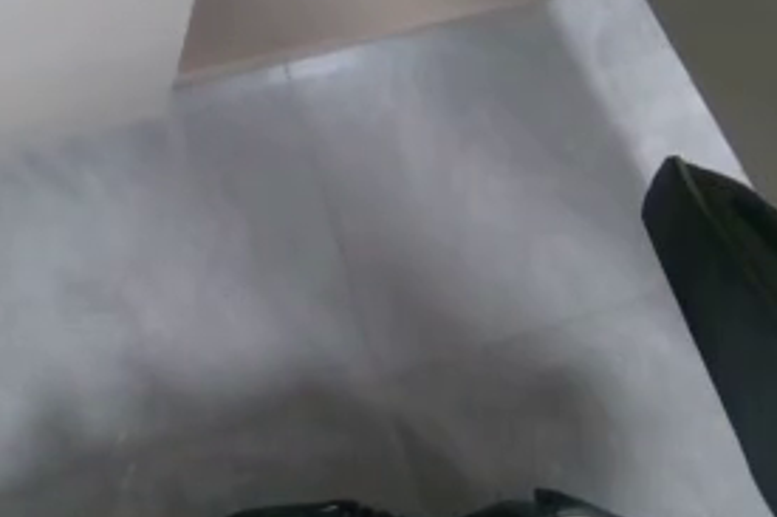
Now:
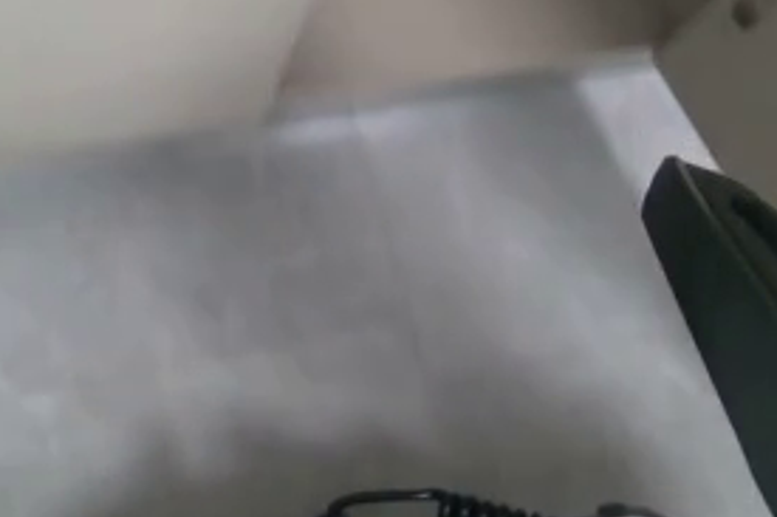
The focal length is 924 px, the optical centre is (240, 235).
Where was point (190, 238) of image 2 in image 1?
[100, 228]
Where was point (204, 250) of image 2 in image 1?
[117, 240]
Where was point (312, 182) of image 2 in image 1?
[240, 147]
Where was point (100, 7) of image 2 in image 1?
out of view
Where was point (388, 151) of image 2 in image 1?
[329, 102]
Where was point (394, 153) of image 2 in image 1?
[336, 105]
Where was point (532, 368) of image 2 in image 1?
[496, 345]
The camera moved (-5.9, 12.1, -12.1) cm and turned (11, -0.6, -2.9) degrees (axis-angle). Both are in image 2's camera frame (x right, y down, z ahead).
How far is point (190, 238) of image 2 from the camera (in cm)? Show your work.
Same point in image 1: (100, 228)
Lens distortion: small
Without the rotation = (100, 228) rotated by (-11, 0.6, 2.9) degrees = (104, 400)
Disparity in y = 400 - 238 = 162 px
Pixels from centre = 400 - 235 = 165 px
Depth = (focal length * move down - pixels from centre * move ahead) / disparity = (924 * 12.1 - 165 * (-12.1)) / 162 = (11180.4 - (-1996.5)) / 162 = 13176.9 / 162 = 81.3 cm
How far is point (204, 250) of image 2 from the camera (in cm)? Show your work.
Same point in image 1: (117, 240)
Lens distortion: small
Without the rotation = (117, 240) rotated by (-11, 0.6, 2.9) degrees = (120, 413)
Disparity in y = 413 - 250 = 163 px
Pixels from centre = 413 - 235 = 178 px
Depth = (focal length * move down - pixels from centre * move ahead) / disparity = (924 * 12.1 - 178 * (-12.1)) / 163 = (11180.4 - (-2153.8)) / 163 = 13334.2 / 163 = 81.8 cm
